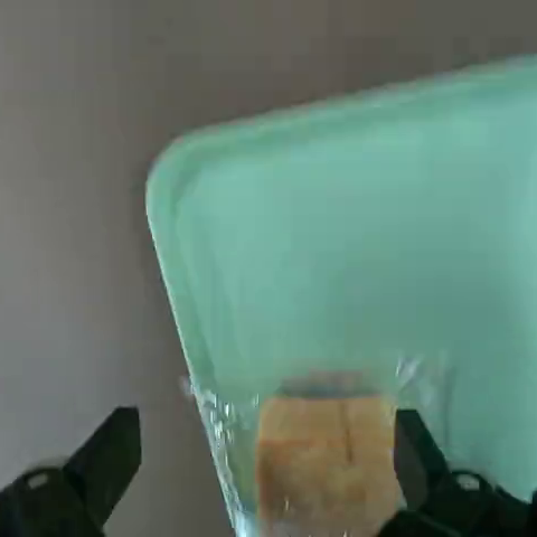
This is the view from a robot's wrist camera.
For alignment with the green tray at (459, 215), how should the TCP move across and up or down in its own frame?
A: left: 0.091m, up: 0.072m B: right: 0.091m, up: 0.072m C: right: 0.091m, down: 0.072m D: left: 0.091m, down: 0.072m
B: right: 0.091m, up: 0.072m
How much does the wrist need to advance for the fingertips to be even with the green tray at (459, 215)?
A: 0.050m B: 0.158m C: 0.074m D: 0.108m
C: 0.074m
